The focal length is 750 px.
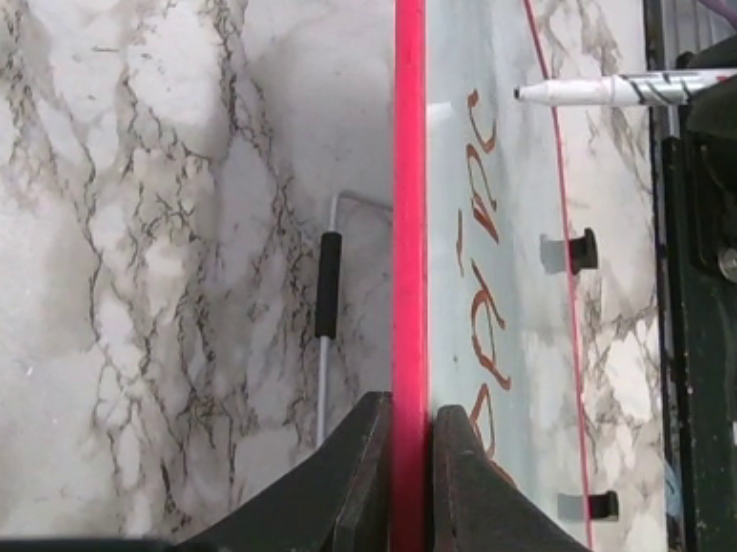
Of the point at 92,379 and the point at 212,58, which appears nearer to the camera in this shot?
the point at 92,379

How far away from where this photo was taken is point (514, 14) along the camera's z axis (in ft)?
1.047

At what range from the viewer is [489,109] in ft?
0.790

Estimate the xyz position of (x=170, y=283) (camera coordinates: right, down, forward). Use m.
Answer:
(-0.083, 0.004, 0.328)

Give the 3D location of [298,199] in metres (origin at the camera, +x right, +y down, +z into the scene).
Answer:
(-0.033, -0.037, 0.376)

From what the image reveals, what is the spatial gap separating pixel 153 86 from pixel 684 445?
381 millimetres

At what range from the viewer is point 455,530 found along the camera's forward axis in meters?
0.082

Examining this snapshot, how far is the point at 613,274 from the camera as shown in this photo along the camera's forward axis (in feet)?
1.586

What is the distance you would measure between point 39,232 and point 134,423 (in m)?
0.084

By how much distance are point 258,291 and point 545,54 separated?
0.965ft

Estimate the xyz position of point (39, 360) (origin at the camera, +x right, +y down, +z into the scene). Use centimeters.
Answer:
(-12.4, 3.2, 29.3)

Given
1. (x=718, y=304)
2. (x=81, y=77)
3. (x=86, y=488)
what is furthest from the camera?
(x=718, y=304)

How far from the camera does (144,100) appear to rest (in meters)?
0.352

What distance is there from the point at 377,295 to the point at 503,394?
174 mm

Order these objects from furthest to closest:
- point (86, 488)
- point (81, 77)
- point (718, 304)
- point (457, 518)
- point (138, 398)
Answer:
point (718, 304) > point (81, 77) > point (138, 398) > point (86, 488) > point (457, 518)

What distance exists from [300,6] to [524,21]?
134mm

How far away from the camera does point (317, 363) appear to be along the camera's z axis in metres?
0.350

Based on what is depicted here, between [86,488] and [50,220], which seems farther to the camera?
[50,220]

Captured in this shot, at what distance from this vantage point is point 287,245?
0.363 meters

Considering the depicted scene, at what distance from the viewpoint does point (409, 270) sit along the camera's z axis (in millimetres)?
148

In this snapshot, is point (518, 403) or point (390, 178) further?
point (390, 178)

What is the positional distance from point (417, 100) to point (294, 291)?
20.3 centimetres

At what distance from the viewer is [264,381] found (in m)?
0.334
